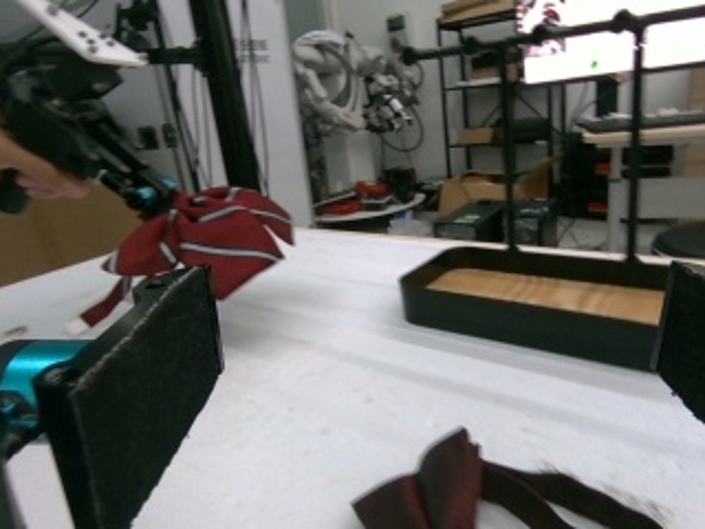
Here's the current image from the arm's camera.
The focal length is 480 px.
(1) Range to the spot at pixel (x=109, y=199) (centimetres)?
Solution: ~197.7 centimetres
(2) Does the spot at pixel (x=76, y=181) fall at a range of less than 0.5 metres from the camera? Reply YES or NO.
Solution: YES
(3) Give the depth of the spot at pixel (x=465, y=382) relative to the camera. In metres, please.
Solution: ~0.271 metres
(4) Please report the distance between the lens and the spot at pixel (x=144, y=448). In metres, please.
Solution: ~0.069 metres
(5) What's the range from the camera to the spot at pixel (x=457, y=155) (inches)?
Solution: ~134.1 inches
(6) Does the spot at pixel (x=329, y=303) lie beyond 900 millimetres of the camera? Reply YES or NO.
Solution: NO
